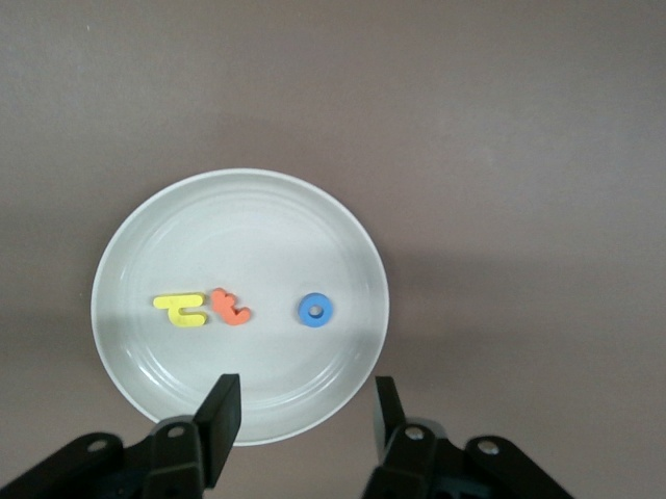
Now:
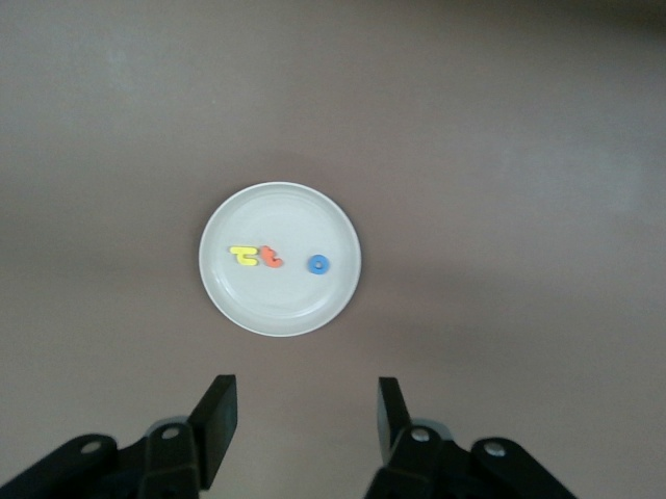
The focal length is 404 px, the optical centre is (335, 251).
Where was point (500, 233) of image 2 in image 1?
[598, 225]
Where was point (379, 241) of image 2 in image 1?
[413, 258]
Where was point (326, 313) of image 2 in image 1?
[337, 392]
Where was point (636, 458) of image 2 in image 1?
out of view
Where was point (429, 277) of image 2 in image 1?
[496, 307]
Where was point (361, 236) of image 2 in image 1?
[383, 253]
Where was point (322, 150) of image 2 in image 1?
[302, 108]
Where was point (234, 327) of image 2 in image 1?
hidden
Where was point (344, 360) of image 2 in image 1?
[372, 459]
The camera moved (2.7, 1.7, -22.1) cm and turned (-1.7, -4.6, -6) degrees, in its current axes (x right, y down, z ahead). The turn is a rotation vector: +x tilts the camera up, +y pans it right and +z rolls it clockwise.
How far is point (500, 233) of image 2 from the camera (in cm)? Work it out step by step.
In image 1: (598, 225)
Lens distortion: small
Corrected for the turn = (598, 225) rotated by (1.7, 4.6, 6) degrees = (649, 242)
Shift in x = 649 - 500 = 149 px
Pixels from centre = 649 - 335 = 314 px
Depth = (focal length * move right - pixels from centre * move ahead) / shift = (404 * 2.7 - 314 * (-22.1)) / 149 = (1090.8 - (-6939.4)) / 149 = 8030.2 / 149 = 53.9 cm
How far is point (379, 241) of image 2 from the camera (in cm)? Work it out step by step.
In image 1: (413, 258)
Lens distortion: small
Corrected for the turn = (413, 258) rotated by (1.7, 4.6, 6) degrees = (447, 256)
Shift in x = 447 - 379 = 68 px
Pixels from centre = 447 - 335 = 112 px
Depth = (focal length * move right - pixels from centre * move ahead) / shift = (404 * 2.7 - 112 * (-22.1)) / 68 = (1090.8 - (-2475.2)) / 68 = 3566 / 68 = 52.4 cm
